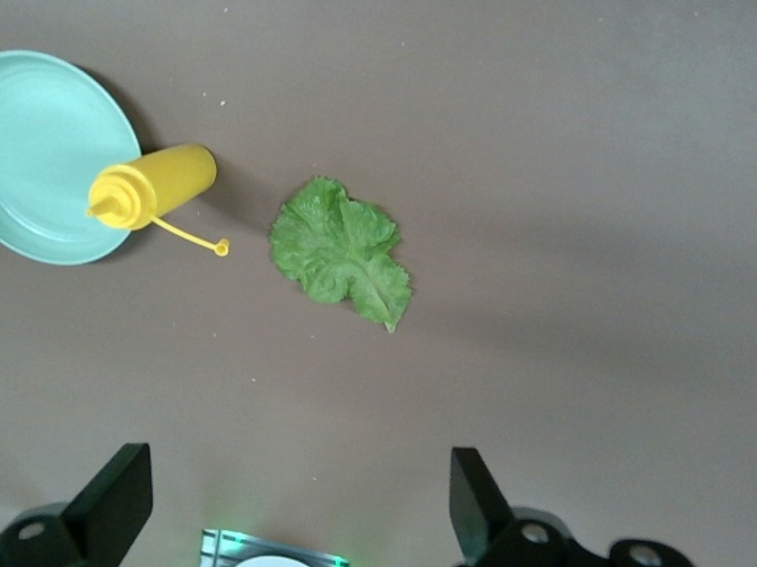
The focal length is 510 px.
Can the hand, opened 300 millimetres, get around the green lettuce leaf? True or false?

true

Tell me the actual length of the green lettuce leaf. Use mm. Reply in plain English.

The maximum extent of the green lettuce leaf is roughly 152 millimetres.

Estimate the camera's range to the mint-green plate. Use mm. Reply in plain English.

The depth at the mint-green plate is 483 millimetres.

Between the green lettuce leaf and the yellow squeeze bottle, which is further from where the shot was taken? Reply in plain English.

Given the yellow squeeze bottle and the green lettuce leaf, the farther one from the lens is the green lettuce leaf.

